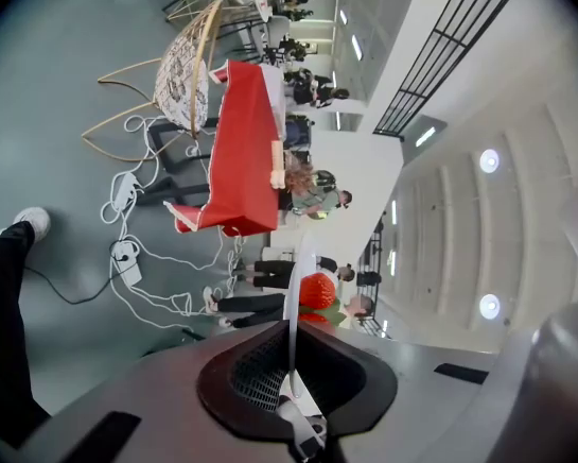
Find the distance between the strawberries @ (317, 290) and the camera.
about 11.9 cm

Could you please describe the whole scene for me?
The view is turned on its side, with a dark gripper and red strawberry-like objects beside a thin white item in the foreground. Behind them, white cables and power strips lie on a grey floor near a red-covered piece of furniture and a curved wooden frame. Several people are standing or sitting in the bright, high-ceilinged room.

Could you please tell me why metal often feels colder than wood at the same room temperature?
Metal conducts heat away from your skin faster than wood does.

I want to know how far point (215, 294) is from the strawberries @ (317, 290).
about 166.7 cm

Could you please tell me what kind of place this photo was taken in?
A large indoor hall

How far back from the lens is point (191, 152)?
about 109.8 cm

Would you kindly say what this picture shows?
It is a sideways wide-angle view past a dark gripper, with strawberry-like red objects by its tip and people in a large room beyond.

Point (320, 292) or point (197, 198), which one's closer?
point (320, 292)

